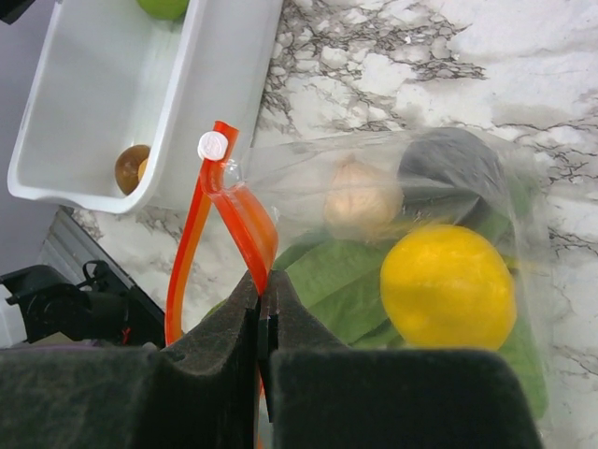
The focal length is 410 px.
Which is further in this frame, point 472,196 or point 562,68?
point 562,68

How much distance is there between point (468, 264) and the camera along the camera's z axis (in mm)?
222

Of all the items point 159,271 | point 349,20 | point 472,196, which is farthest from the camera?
point 159,271

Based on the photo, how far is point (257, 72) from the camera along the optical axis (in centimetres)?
46.5

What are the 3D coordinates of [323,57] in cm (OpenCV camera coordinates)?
(2.7, -18.8, 45.7)

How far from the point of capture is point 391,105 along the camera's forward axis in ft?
1.304

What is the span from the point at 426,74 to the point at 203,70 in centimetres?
21.1

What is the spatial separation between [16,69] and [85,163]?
0.184 m

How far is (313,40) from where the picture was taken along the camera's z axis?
1.542 feet

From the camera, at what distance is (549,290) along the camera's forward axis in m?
0.297

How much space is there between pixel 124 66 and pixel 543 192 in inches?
23.12

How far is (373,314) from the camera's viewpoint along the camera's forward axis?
0.260 m

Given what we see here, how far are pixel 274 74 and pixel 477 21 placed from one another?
22.8 cm

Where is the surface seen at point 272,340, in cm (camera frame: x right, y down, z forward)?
(-0.6, 2.4, 8.4)

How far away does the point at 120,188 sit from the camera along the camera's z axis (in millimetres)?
578

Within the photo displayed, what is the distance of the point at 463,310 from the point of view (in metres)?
0.219

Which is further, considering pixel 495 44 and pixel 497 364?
pixel 495 44
